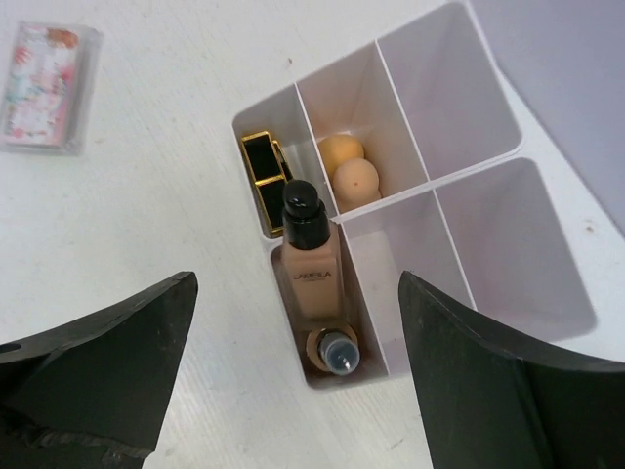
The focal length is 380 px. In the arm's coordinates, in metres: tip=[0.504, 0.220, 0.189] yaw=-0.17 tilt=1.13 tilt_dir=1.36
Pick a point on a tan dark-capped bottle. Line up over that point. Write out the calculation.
Tan dark-capped bottle: pixel (314, 272)
Where the gripper would land: (291, 300)
Error right in the picture ≈ 0.012 m
Error up in the picture ≈ 0.013 m
Picture right, in the arm's axes = (cos(yaw), sin(yaw)) = (cos(-0.17), sin(-0.17)) = (0.986, -0.169)
Picture up, in the arm's axes = (-sin(yaw), cos(yaw)) = (0.169, 0.986)
Move = error right * picture right + error up * picture up = 0.012 * (0.986, -0.169) + 0.013 * (0.169, 0.986) = (0.014, 0.011) m
New position = tip + move = (0.504, 0.220) + (0.014, 0.011) = (0.518, 0.231) m
Length of the move = sqrt(0.014^2 + 0.011^2) = 0.018 m
Lined up to begin with (within 0.02 m)? 0.018 < 0.02, so yes
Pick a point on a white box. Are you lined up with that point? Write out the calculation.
White box: pixel (508, 166)
Where the gripper would land: (291, 300)
Error right in the picture ≈ 0.111 m
Error up in the picture ≈ 0.067 m
Picture right, in the arm's axes = (cos(yaw), sin(yaw)) = (cos(-0.17), sin(-0.17)) = (0.986, -0.169)
Picture up, in the arm's axes = (-sin(yaw), cos(yaw)) = (0.169, 0.986)
Move = error right * picture right + error up * picture up = 0.111 * (0.986, -0.169) + 0.067 * (0.169, 0.986) = (0.121, 0.047) m
New position = tip + move = (0.504, 0.220) + (0.121, 0.047) = (0.625, 0.267) m
Length of the move = sqrt(0.121^2 + 0.047^2) = 0.130 m
Lined up (within 0.02 m)? 0.130 >= 0.02, so no
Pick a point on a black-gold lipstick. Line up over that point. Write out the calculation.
Black-gold lipstick: pixel (262, 174)
Where the gripper would land: (291, 300)
Error right in the picture ≈ -0.022 m
Error up in the picture ≈ 0.091 m
Picture right, in the arm's axes = (cos(yaw), sin(yaw)) = (cos(-0.17), sin(-0.17)) = (0.986, -0.169)
Picture up, in the arm's axes = (-sin(yaw), cos(yaw)) = (0.169, 0.986)
Move = error right * picture right + error up * picture up = -0.022 * (0.986, -0.169) + 0.091 * (0.169, 0.986) = (-0.006, 0.093) m
New position = tip + move = (0.504, 0.220) + (-0.006, 0.093) = (0.498, 0.313) m
Length of the move = sqrt((-0.006)^2 + 0.093^2) = 0.093 m
Lined up to begin with (within 0.02 m)? 0.093 >= 0.02, so no
